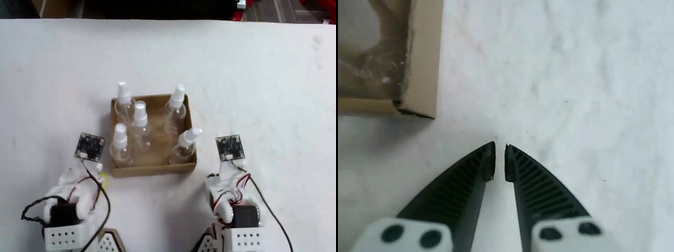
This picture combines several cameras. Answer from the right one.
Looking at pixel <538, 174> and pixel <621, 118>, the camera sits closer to pixel <538, 174>.
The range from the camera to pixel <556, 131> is 19 cm.
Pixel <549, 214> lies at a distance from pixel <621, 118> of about 14 cm.
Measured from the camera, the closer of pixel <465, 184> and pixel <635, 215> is pixel <465, 184>.
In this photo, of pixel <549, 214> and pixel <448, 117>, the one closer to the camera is pixel <549, 214>.
